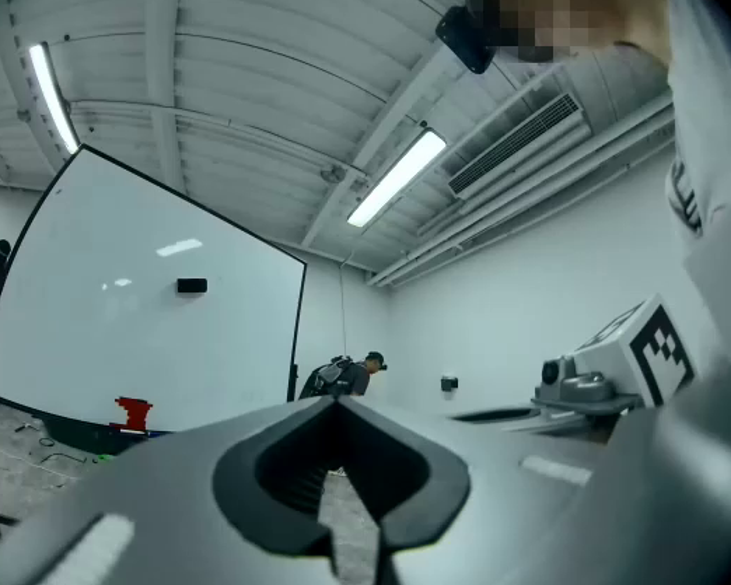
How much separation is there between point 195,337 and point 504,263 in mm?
2451

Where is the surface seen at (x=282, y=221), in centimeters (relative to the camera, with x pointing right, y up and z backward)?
(-98.9, 86.4, -235.3)

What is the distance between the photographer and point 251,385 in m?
0.699

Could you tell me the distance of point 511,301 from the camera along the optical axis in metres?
1.816

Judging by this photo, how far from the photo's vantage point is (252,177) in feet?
5.616

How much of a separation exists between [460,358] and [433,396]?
0.520m

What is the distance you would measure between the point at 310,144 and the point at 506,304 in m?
2.220

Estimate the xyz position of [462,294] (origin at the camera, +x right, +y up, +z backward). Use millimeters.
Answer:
(1079, -21, -2276)

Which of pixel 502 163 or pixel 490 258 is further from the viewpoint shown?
pixel 490 258

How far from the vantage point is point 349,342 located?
267.8cm

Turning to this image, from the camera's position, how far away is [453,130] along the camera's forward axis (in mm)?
1357

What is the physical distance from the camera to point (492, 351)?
1.834 meters

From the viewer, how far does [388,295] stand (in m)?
3.317

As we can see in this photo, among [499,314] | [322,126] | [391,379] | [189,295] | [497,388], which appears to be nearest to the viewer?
[189,295]

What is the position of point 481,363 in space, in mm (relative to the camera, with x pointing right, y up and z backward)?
(1123, -670, -1887)

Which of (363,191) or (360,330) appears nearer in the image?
(363,191)

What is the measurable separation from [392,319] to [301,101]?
271.8 cm

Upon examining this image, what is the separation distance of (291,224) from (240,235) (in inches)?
70.56

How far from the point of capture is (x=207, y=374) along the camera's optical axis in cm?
56.9

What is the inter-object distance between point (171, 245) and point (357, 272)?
269.0cm

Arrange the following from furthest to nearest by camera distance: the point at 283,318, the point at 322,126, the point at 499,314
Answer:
the point at 499,314
the point at 322,126
the point at 283,318

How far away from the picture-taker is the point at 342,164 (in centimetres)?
136.8

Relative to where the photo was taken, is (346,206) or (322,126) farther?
(346,206)
